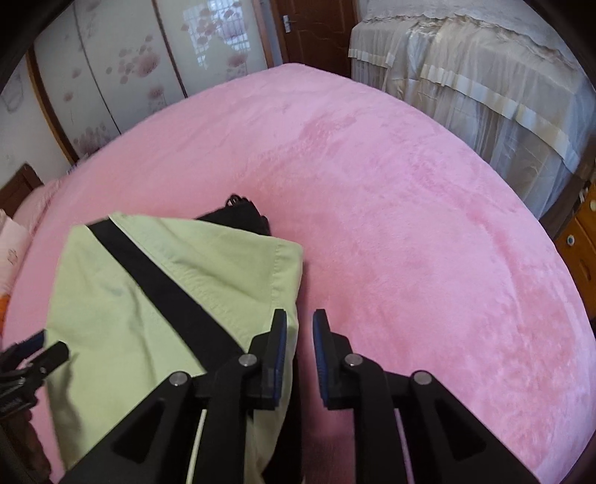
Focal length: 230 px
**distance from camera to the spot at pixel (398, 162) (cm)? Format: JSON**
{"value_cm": 23.9}

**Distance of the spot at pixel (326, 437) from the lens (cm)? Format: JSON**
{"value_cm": 10.6}

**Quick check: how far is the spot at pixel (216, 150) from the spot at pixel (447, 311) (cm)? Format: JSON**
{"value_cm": 39.9}

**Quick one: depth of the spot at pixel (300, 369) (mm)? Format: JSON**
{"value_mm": 133}

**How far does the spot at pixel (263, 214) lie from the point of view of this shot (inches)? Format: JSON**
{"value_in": 8.9}

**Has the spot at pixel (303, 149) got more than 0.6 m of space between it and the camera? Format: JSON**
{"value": false}

